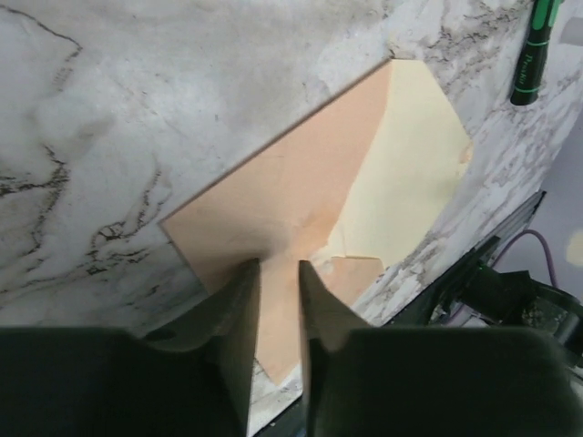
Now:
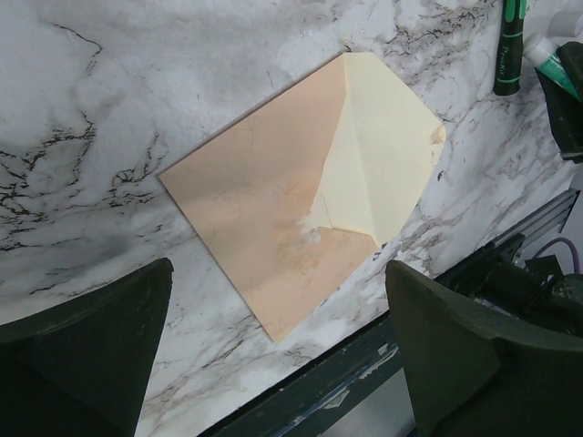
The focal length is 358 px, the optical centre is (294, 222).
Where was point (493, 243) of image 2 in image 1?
[474, 248]
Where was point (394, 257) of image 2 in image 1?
[395, 276]
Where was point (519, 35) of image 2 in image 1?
[545, 43]
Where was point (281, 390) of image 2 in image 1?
[272, 425]
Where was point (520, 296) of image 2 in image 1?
[501, 302]
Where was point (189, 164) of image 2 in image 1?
[199, 207]
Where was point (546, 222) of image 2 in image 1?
[515, 223]
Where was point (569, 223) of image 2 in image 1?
[534, 222]
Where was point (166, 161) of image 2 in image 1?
[168, 206]
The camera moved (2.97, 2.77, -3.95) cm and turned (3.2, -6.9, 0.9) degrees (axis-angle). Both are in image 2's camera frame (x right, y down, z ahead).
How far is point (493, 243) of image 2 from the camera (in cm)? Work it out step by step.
Match in image 1: (474, 248)
Lens distortion: small
With the camera's turn undone = (474, 248) rotated by (-3.2, 6.9, -0.9) degrees = (534, 267)
Shift in x = 534 - 493 = 41 px
Pixels from centre = 534 - 294 = 240 px
Depth = (focal length * move right - pixels from centre * move ahead) / shift = (358 * 2.97 - 240 * (-3.95)) / 41 = (1063.26 - (-948)) / 41 = 2011.26 / 41 = 49.1 cm
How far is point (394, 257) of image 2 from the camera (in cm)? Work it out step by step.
Match in image 1: (395, 276)
Lens distortion: small
With the camera's turn undone = (395, 276) rotated by (-3.2, 6.9, -0.9) degrees = (446, 297)
Shift in x = 446 - 394 = 52 px
Pixels from centre = 446 - 294 = 152 px
Depth = (focal length * move right - pixels from centre * move ahead) / shift = (358 * 2.97 - 152 * (-3.95)) / 52 = (1063.26 - (-600.4)) / 52 = 1663.66 / 52 = 32.0 cm
